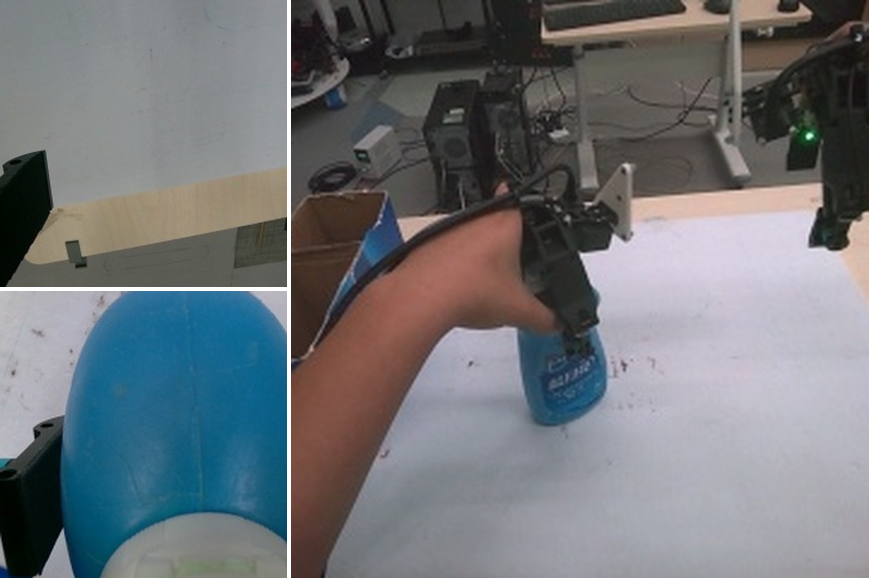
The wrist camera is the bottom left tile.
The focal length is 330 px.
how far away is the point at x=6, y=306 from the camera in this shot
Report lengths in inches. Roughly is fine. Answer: Looks like 8 inches.
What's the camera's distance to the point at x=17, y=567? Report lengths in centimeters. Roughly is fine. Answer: 8 centimeters or so.
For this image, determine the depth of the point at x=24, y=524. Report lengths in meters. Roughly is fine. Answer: Close to 0.07 meters.
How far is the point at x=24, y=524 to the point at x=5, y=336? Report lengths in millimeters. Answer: The distance is about 174 millimeters.
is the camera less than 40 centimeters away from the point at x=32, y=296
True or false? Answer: true
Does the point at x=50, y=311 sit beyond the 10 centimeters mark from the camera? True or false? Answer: true
